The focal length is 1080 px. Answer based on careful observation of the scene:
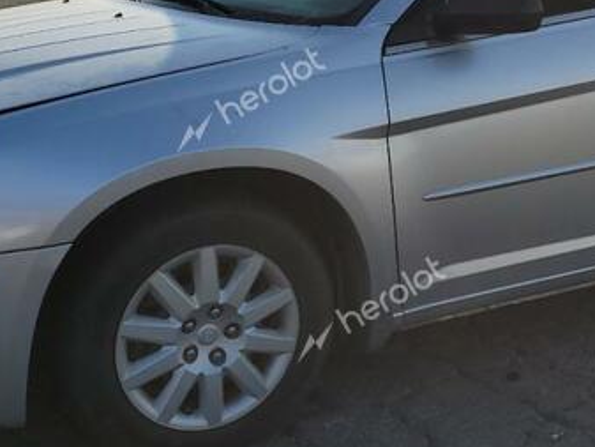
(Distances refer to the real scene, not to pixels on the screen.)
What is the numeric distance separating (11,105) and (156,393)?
33.4 inches

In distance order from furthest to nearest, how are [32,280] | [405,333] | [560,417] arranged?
[405,333], [560,417], [32,280]

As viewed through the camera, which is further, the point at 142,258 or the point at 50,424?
the point at 50,424

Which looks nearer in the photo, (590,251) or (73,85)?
(73,85)

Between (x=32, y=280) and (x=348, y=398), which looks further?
(x=348, y=398)

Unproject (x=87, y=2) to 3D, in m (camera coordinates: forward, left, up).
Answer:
(4.01, 0.77, 0.81)

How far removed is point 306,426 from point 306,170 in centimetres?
81

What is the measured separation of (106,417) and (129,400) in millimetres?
72

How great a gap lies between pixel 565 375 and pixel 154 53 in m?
1.64

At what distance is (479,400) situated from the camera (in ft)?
11.0

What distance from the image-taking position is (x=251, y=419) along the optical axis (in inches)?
120

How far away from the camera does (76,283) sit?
9.10 ft

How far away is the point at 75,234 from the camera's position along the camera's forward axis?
2.70 m

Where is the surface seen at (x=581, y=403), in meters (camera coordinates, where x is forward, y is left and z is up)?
(3.28, -0.87, -0.55)

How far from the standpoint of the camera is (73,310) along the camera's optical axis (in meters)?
2.77

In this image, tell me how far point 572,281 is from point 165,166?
140 cm

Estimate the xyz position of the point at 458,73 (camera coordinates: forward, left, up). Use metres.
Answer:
(3.08, -0.46, 0.43)

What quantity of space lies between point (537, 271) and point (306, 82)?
3.18 ft

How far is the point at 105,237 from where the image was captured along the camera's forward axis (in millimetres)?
2774

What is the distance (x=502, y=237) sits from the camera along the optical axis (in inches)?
127

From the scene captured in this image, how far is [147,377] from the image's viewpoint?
9.45 feet

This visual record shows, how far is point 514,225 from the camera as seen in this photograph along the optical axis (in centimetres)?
322

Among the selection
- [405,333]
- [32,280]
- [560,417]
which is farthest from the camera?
[405,333]
